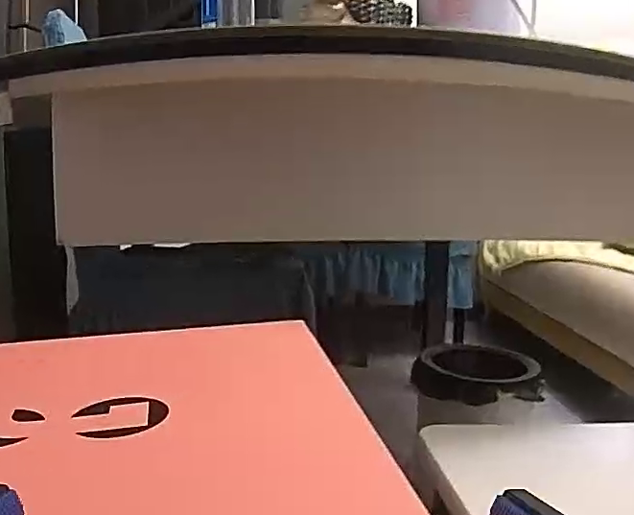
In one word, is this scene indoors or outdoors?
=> Indoors
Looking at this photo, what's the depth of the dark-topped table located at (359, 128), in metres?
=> about 0.659 m
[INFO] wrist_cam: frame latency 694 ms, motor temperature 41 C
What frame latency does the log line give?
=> 694 ms
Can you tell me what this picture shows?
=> An indoor scene with a salmon-pink box-like object with black markings in front, a white surface beside it, a dark-rimmed bin on the floor, and a dark-edged table with a pale front panel behind.
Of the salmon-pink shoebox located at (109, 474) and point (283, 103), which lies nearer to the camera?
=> the salmon-pink shoebox located at (109, 474)
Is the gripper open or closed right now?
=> It looks open.
